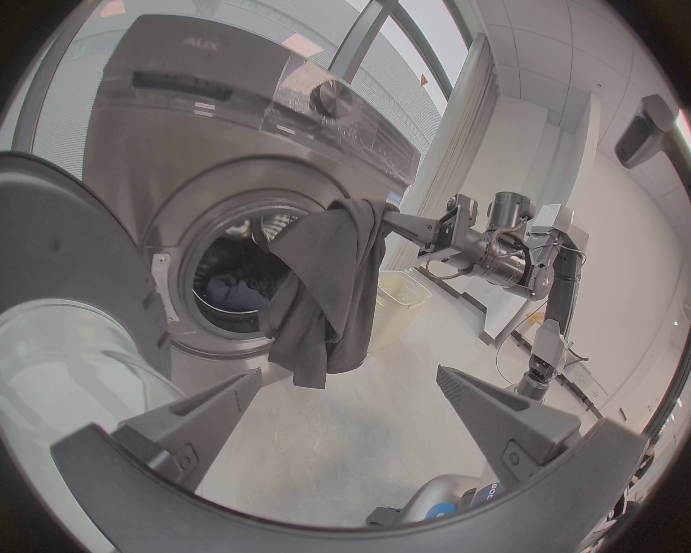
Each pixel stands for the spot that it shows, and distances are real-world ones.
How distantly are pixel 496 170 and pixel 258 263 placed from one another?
9.215 ft

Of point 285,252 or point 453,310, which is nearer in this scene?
point 285,252

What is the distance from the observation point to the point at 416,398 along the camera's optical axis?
759mm

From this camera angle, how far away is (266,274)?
534 millimetres

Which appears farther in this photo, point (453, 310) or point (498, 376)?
point (453, 310)

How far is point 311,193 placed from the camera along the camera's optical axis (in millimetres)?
297

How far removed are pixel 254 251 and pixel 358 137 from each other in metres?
0.440

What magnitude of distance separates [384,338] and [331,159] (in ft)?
2.776

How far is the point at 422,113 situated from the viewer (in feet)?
3.981

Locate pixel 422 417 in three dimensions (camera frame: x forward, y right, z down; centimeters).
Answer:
(67.2, 34.3, 63.4)

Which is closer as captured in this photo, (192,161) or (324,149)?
(192,161)

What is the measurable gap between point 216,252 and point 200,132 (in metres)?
0.433

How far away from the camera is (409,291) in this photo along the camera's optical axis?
3.632 feet

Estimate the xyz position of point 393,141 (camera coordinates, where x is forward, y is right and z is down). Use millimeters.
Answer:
(318, 96, -269)

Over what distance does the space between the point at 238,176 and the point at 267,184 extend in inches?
1.74

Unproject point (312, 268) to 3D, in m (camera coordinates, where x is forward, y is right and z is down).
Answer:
(0.207, -0.037, -0.008)

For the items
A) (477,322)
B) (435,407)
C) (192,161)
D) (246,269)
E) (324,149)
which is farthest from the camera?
(477,322)

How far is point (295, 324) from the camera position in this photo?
0.815ft

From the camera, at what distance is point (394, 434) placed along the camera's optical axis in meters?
0.572

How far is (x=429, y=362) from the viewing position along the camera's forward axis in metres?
1.018

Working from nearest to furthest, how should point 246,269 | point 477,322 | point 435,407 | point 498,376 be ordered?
1. point 246,269
2. point 435,407
3. point 498,376
4. point 477,322

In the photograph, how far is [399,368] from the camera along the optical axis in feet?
2.943

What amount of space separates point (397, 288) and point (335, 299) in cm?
100.4
